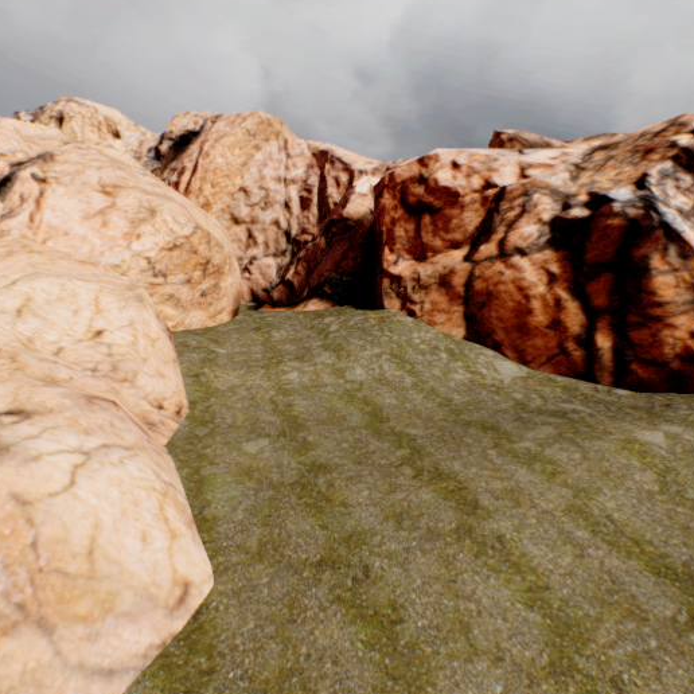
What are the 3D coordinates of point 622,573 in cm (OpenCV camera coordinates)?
(562, 461, 921)

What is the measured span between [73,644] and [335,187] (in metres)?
50.0

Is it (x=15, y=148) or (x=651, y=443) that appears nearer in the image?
(x=651, y=443)

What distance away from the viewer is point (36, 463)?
778 cm

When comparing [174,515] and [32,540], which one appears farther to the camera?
[174,515]

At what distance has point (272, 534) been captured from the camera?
32.2 ft

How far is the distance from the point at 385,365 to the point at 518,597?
13.4 meters

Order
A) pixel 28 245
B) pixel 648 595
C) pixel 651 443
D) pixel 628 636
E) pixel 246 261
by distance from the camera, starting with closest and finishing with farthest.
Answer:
pixel 628 636 → pixel 648 595 → pixel 651 443 → pixel 28 245 → pixel 246 261

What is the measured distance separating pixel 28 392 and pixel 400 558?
8730mm

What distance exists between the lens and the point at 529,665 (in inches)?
284

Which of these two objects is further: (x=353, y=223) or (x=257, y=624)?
(x=353, y=223)

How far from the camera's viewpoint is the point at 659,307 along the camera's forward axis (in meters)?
19.0

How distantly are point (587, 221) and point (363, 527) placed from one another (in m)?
18.5

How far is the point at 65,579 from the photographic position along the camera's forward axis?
6.88 m

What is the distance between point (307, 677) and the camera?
672 cm

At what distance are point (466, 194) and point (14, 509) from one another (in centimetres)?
2606

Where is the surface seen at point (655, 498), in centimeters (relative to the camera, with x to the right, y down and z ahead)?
(803, 390, 1165)

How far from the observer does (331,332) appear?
81.2 ft

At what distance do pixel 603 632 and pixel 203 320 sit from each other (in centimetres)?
2381

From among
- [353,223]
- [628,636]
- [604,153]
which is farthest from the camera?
[353,223]

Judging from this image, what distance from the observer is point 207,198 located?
5970 centimetres

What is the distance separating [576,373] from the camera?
2108 cm

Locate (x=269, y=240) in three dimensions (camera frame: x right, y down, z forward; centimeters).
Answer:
(-1031, -1432, 5614)
